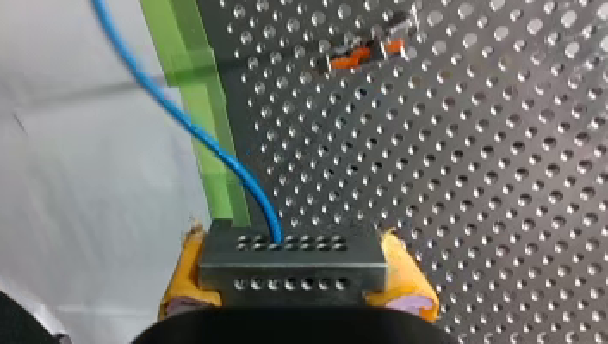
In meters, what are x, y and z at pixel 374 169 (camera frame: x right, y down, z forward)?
(0.056, -0.002, 0.413)

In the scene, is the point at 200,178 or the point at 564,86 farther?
the point at 200,178

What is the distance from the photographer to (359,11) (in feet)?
1.228

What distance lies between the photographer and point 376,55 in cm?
38.0

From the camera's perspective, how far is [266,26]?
0.399 metres

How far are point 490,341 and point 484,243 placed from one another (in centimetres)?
9.2

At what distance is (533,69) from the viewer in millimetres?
354

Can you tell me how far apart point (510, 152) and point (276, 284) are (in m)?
0.308

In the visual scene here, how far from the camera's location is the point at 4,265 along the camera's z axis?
61.6cm

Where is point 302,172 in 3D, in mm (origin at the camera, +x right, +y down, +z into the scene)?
(-1, 1, 432)

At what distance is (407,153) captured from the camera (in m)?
0.399

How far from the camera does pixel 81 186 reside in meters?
0.523

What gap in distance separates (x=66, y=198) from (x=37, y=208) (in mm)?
48

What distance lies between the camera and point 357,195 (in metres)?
0.426

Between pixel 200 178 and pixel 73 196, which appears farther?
pixel 73 196

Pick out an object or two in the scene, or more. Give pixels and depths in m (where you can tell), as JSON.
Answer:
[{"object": "blue cable", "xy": [174, 109]}, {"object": "grey metal connector", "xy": [291, 253], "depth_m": 0.114}]

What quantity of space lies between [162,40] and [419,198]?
9.68 inches

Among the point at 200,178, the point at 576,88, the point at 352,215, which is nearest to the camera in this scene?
the point at 576,88
